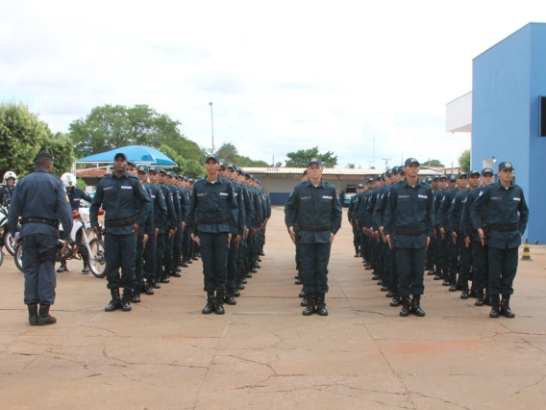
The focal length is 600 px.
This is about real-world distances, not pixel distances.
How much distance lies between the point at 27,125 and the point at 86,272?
18332 millimetres

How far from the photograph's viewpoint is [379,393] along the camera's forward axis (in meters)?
4.90

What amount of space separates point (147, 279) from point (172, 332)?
114 inches

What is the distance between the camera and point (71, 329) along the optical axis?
23.1 feet

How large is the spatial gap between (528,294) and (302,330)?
4.78 meters

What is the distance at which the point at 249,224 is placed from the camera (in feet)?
33.8

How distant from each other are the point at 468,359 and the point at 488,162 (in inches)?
751

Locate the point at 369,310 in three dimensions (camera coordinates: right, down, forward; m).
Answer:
(1.37, 1.49, 8.52)

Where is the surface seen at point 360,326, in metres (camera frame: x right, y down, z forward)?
(1.08, 1.49, 7.38)

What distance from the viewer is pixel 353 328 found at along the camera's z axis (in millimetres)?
7278

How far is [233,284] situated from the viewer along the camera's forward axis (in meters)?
9.10

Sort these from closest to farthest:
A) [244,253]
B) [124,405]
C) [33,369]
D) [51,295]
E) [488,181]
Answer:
[124,405] → [33,369] → [51,295] → [488,181] → [244,253]

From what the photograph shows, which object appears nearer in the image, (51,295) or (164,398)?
(164,398)

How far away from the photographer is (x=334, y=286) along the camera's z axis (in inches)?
431

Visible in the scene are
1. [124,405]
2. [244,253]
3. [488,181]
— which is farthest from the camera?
[244,253]

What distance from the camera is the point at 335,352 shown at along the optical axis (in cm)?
614

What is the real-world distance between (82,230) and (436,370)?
25.6 ft

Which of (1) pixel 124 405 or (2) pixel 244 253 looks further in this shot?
(2) pixel 244 253

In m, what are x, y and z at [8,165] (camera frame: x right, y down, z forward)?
(-11.73, -1.77, 26.89)

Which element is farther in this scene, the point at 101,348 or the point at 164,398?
the point at 101,348

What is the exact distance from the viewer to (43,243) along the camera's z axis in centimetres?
732

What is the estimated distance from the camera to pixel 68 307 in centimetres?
841

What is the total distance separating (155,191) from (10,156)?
19228 mm
